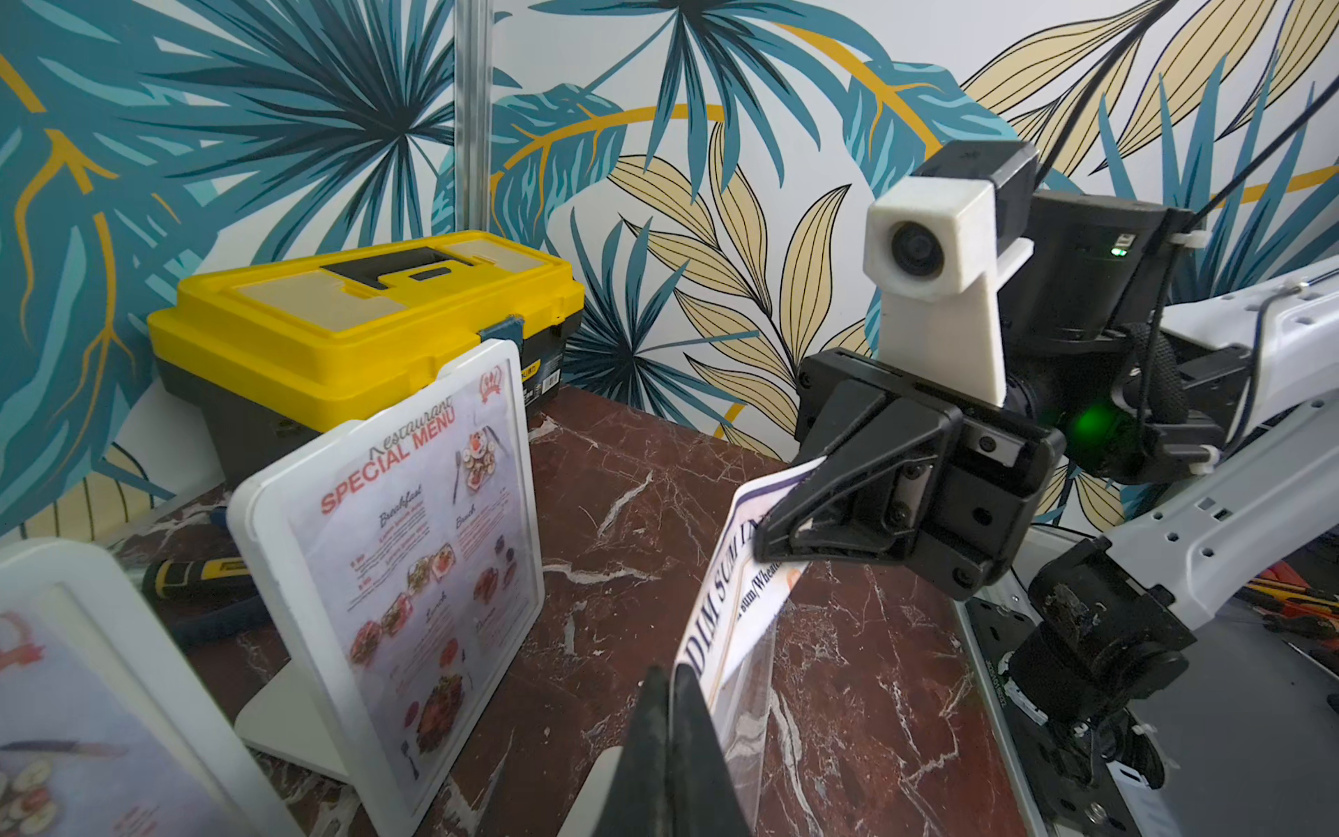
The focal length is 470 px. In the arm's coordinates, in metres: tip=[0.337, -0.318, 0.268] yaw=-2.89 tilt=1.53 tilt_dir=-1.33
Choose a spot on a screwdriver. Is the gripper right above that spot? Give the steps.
Screwdriver: pixel (196, 581)
Spot straight below the gripper: below the picture
Gap right in the picture ≈ -0.284 m
Gap up in the picture ≈ 0.170 m
Picture right, in the arm's axes = (cos(yaw), sin(yaw)) = (cos(-2.89), sin(-2.89)) = (-0.969, -0.249)
Picture up, in the arm's axes = (-sin(yaw), cos(yaw)) = (0.249, -0.969)
Move = gap right * picture right + gap up * picture up = -0.284 * (-0.969, -0.249) + 0.170 * (0.249, -0.969) = (0.318, -0.094) m
Target = tip + move = (0.337, -0.318) + (0.318, -0.094) = (0.655, -0.412) m
Distance to move = sqrt(0.318^2 + (-0.094)^2) = 0.332 m
Lined up (within 0.02 m)? 0.332 >= 0.02, so no
